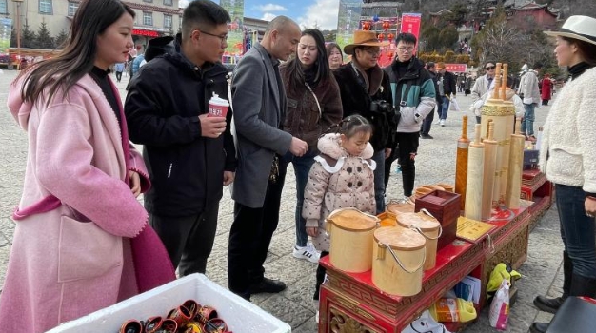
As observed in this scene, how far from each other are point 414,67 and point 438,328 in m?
2.89

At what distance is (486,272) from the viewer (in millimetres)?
2523

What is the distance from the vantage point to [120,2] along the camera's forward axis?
4.88ft

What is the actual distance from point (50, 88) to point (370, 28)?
979 inches

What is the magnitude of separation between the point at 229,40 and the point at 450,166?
14846mm

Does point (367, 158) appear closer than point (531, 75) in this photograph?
Yes

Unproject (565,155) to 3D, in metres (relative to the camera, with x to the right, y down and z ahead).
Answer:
(1.40, -0.06, 2.25)

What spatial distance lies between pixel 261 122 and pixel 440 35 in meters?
58.8

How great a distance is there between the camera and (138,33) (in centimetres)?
5379

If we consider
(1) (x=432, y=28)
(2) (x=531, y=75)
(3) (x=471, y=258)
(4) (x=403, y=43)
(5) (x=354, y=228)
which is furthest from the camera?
(1) (x=432, y=28)

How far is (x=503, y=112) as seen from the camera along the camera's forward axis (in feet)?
8.45

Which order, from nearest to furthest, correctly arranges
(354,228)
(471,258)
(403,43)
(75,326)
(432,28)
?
(75,326) < (354,228) < (471,258) < (403,43) < (432,28)

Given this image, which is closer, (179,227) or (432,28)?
(179,227)

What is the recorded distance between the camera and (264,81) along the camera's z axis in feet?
7.36

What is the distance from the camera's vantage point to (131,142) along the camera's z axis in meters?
1.89

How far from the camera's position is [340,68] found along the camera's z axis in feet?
10.8

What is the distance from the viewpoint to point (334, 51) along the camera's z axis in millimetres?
3666

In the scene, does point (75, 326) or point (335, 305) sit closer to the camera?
point (75, 326)

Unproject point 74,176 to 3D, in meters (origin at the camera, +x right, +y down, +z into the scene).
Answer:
(-0.65, 0.03, 1.25)

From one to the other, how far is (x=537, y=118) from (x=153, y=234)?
13913mm

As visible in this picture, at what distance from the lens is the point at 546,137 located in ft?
7.96

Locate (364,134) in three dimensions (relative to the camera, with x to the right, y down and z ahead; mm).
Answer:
(366, -177, 2384)

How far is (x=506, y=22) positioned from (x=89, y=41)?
169ft
